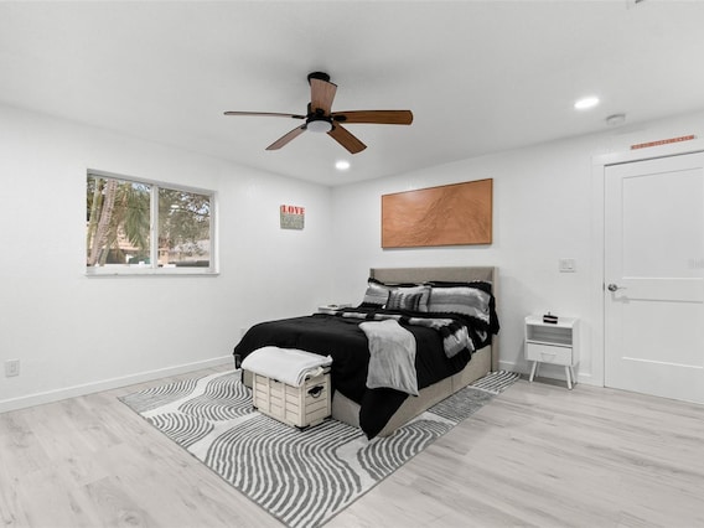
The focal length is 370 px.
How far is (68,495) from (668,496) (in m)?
2.99

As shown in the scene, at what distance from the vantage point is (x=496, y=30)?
2.07 metres

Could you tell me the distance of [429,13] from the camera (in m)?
1.91

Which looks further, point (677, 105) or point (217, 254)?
point (217, 254)

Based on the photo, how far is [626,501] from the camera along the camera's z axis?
1842 mm

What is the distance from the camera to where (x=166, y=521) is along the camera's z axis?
63.4 inches

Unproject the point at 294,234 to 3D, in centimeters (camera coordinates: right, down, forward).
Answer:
(-83, -42, 521)

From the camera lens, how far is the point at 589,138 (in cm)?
366

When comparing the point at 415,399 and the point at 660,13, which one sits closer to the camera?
the point at 660,13

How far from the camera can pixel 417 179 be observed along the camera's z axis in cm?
484

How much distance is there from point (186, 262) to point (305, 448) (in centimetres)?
273

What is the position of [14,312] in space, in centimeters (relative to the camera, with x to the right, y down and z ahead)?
(-272, 39, 282)

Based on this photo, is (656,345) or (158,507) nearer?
(158,507)

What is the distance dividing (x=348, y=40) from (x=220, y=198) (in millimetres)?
2711

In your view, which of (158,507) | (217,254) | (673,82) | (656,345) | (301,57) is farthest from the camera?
(217,254)

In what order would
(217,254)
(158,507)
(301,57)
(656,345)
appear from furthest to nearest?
(217,254) > (656,345) > (301,57) > (158,507)

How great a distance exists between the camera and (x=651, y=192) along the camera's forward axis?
133 inches

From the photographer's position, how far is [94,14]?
184 cm

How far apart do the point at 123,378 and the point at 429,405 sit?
2.85 m

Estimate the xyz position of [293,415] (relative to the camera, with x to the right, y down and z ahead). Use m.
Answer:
(-0.42, 1.07, 2.57)

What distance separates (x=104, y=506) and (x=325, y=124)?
2473 mm

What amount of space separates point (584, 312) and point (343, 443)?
2759 millimetres

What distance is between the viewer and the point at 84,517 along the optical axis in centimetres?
162
